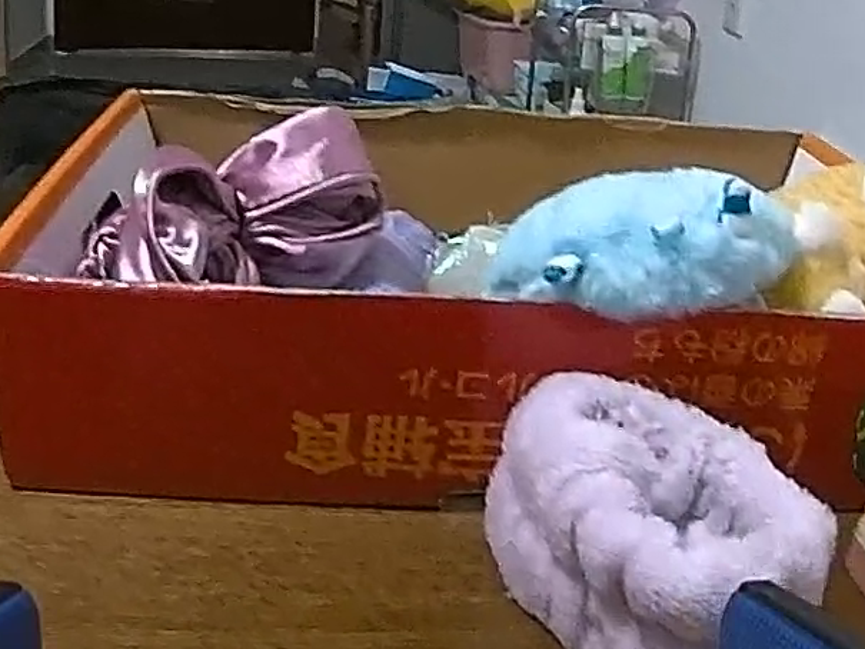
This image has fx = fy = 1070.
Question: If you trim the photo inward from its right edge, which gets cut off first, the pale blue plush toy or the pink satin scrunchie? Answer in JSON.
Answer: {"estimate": "the pale blue plush toy"}

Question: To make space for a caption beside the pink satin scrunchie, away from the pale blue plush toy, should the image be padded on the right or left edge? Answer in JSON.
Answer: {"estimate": "left"}

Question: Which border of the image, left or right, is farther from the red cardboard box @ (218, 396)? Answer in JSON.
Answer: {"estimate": "right"}

